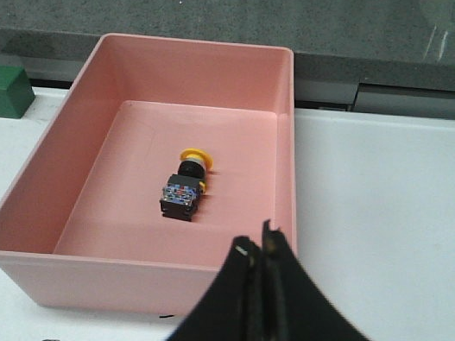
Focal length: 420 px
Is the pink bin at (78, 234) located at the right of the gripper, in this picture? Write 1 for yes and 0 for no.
0
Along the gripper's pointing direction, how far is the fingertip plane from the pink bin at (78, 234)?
28.4 cm
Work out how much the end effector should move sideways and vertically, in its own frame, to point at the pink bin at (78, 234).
left: 18.4 cm, down: 16.4 cm
